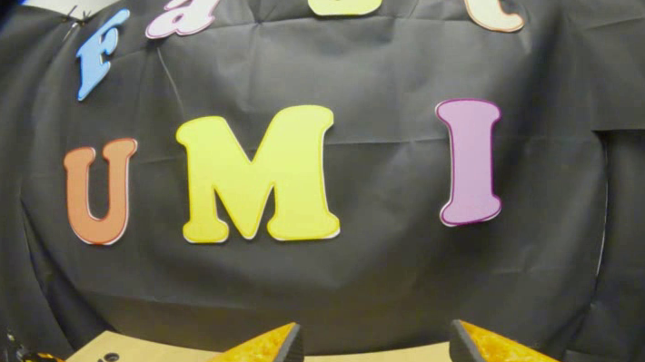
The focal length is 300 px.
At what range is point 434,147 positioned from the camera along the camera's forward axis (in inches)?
24.57

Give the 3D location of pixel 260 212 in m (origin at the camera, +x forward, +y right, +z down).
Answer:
(0.631, -0.139, 0.077)

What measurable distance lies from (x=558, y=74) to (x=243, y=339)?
4.197 ft

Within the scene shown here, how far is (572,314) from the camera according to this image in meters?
0.563

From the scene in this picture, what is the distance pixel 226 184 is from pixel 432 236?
489 mm

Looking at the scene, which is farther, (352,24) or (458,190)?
(352,24)

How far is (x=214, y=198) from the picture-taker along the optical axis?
2.094ft

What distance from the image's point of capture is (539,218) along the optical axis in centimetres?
63.0

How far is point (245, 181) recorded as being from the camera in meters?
0.634

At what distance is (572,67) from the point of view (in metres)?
0.618

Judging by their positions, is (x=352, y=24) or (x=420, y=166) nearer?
(x=420, y=166)

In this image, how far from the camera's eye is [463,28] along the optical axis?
2.220 ft

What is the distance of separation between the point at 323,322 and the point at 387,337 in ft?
0.588

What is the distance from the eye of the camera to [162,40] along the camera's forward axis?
2.160 feet

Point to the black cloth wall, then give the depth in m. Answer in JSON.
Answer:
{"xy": [382, 274], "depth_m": 0.617}

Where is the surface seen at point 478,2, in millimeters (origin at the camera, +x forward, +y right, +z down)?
(671, 453, -681)

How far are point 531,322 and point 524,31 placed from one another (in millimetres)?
1041
